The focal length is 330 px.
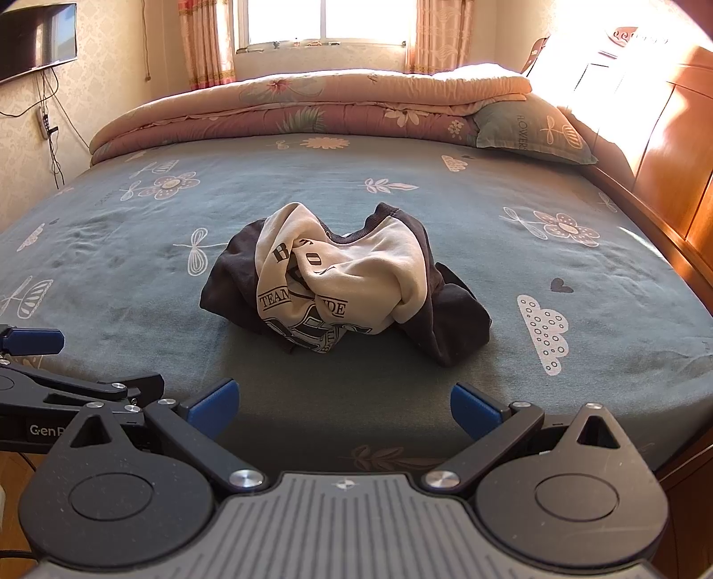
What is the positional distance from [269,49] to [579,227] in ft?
8.573

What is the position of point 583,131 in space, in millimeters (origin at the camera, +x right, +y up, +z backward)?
(854, 628, -839)

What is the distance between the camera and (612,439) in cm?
6.0

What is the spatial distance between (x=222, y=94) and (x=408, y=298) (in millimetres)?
1168

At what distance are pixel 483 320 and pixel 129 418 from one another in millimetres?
317

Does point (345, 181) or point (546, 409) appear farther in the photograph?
point (345, 181)

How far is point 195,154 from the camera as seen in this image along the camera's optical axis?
3.019 feet

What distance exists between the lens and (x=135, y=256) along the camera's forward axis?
48.5 centimetres

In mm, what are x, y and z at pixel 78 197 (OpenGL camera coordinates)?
(-851, 345, -759)

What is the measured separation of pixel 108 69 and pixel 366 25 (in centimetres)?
195.7

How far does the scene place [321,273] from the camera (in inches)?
11.85

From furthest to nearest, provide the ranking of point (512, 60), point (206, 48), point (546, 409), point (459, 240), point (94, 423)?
point (206, 48), point (512, 60), point (459, 240), point (546, 409), point (94, 423)

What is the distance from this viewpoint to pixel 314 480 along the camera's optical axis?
0.187 ft

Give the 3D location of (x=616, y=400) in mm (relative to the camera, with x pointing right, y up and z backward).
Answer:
(316, -110, -280)

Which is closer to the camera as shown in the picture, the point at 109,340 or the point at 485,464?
the point at 485,464

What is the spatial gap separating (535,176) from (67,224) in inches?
50.91

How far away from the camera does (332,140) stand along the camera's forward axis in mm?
962

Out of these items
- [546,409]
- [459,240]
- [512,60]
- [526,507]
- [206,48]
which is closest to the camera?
[526,507]

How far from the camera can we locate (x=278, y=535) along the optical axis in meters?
0.043

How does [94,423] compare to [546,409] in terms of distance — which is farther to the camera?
[546,409]

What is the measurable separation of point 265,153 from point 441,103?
2.038 feet

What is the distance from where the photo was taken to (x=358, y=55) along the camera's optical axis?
6.684 feet

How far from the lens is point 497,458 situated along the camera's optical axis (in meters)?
0.063
